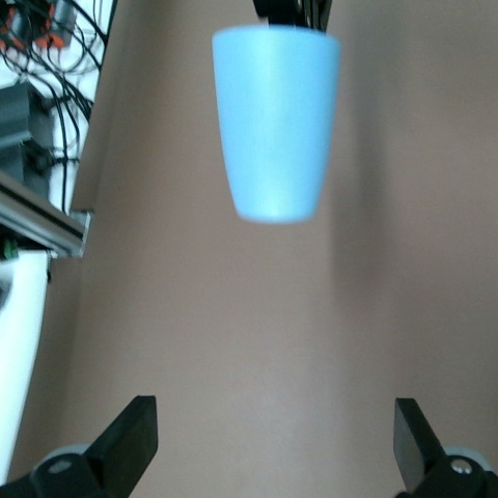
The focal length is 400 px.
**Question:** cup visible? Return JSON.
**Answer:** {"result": true}

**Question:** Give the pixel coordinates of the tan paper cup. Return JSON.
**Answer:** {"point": null}

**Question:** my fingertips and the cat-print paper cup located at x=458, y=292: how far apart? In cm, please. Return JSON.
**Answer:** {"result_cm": null}

